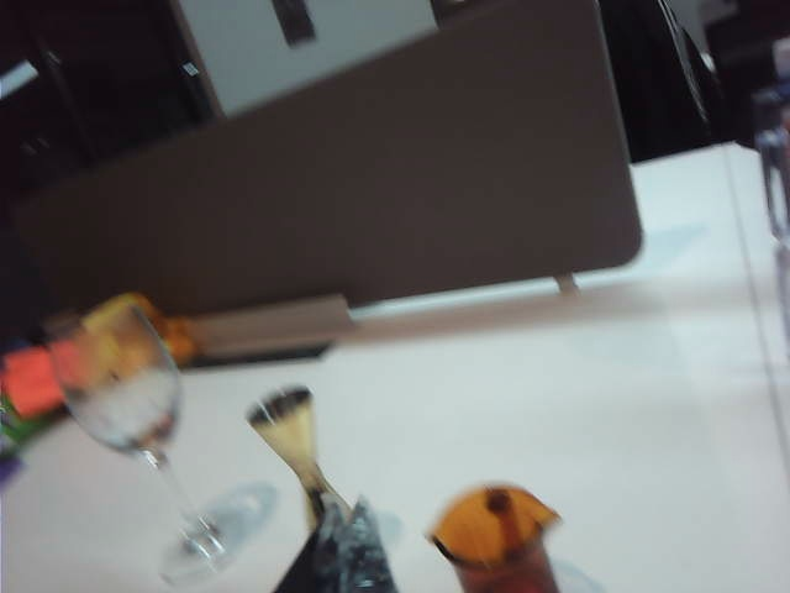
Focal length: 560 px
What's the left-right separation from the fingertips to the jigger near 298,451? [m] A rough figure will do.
0.06 left
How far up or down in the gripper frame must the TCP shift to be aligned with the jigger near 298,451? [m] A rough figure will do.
0.20 down
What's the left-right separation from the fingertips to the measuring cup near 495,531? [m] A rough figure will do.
0.06 right
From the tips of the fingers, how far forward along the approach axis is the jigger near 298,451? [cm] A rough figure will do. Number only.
19
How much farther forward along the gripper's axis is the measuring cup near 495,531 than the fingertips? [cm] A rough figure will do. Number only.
14
